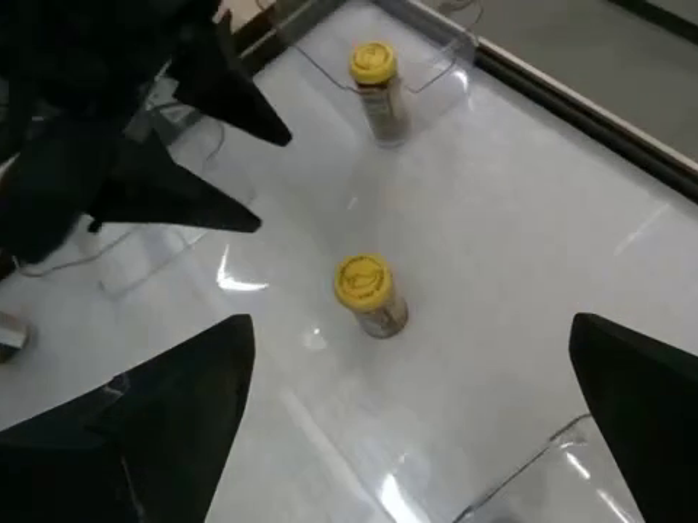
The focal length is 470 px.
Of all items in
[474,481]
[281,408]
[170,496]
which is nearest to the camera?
[170,496]

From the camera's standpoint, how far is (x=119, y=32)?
217 millimetres

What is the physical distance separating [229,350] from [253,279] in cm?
46.2

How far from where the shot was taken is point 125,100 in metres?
0.227

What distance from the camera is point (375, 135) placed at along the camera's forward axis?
1.859ft

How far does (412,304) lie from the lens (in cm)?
48.8

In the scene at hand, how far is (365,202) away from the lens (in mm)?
549

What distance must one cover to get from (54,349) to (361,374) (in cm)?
37.7

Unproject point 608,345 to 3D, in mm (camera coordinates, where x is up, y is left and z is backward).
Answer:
(-16, -51, -89)

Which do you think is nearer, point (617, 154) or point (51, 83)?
point (51, 83)

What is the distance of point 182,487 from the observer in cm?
7.7

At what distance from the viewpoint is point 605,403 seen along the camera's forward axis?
0.091 m

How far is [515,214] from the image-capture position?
19.53 inches

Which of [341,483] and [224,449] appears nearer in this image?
[224,449]

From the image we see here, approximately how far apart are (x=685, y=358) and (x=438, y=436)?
1.254ft

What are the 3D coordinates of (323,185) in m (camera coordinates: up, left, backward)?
(0.092, 0.030, -0.573)

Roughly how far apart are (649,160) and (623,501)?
0.328m
